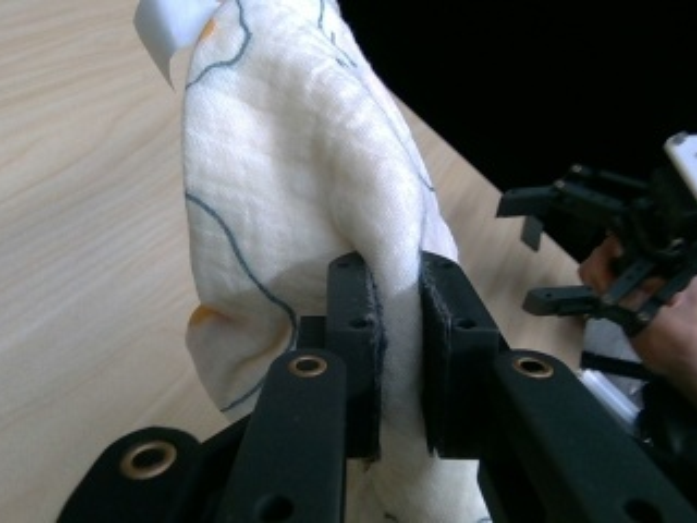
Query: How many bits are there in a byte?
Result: Eight.
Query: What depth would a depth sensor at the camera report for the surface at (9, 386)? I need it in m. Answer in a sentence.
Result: It's about 0.194 meters away.
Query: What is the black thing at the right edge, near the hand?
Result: Another gripper-like device.
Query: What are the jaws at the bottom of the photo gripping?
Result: A white cloth with blue lines.
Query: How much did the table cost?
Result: The photo can't show that.
